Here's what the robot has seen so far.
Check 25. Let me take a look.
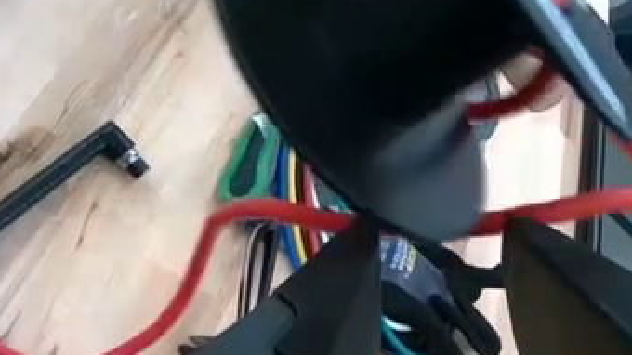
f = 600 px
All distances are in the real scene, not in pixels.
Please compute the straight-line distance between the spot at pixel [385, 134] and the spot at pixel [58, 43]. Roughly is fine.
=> 11 inches.
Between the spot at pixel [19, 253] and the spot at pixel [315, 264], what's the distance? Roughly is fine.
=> 10 inches.
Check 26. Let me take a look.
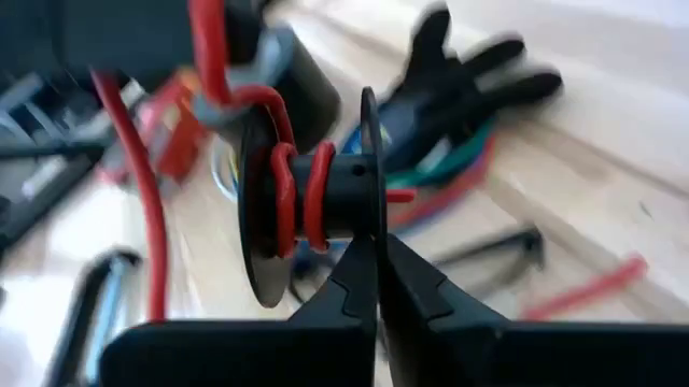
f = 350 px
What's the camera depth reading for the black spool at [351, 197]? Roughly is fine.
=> 4 inches.
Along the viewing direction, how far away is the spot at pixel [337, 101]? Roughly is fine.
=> 12 inches.
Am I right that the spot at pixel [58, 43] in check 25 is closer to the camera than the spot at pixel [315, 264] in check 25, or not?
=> No.
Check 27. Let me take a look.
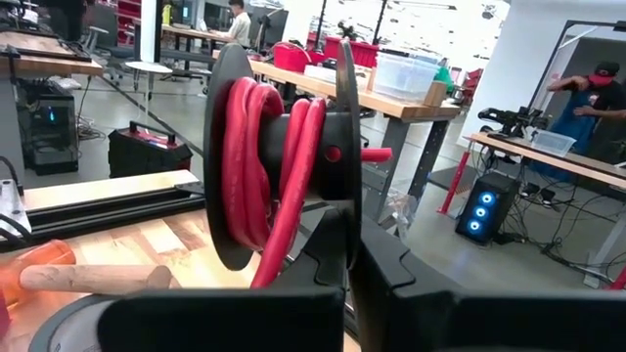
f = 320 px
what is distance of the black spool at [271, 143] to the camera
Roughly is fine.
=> 4 inches.
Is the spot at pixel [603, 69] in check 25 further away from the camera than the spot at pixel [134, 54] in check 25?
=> No.
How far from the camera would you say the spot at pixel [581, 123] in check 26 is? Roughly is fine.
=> 8 inches.
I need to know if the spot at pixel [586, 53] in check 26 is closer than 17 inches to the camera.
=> Yes.
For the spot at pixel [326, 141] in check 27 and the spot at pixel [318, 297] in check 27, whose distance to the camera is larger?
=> The spot at pixel [326, 141] in check 27.
